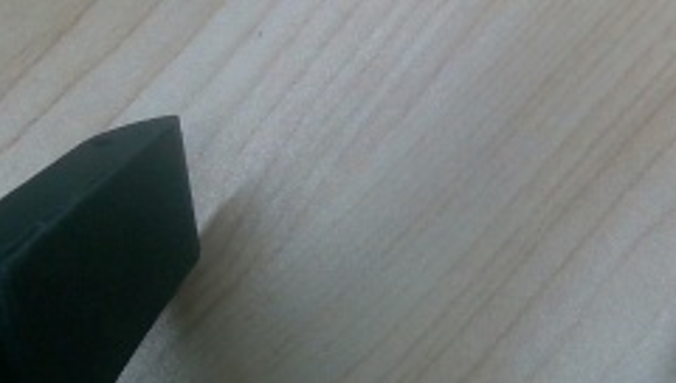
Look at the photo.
The point at x=209, y=74 is at a depth of 14 cm.
The straight-line distance between the point at x=209, y=74 and the point at x=308, y=257 is 5 cm.
The point at x=97, y=102 sits 15 cm from the camera.
Relative to the camera, the point at x=271, y=74 sits at a depth of 14 cm.
Measured in 3D, the distance from the point at x=97, y=102 to the point at x=443, y=4 is 8 cm.
The distance from the point at x=550, y=68 to the point at x=271, y=74 is 6 cm.
Measured from the camera, the point at x=604, y=12 is 13 cm away.
The camera's distance to the point at x=550, y=68 comes out to 13 cm.
